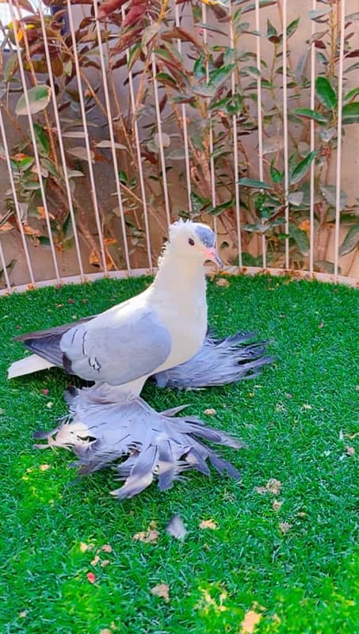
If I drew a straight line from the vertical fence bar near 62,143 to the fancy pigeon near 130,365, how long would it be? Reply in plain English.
Approximately 0.548 metres.
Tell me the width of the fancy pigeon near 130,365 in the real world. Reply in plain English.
It's about 0.265 metres across.
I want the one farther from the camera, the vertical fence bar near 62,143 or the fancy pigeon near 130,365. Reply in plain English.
The vertical fence bar is further away.
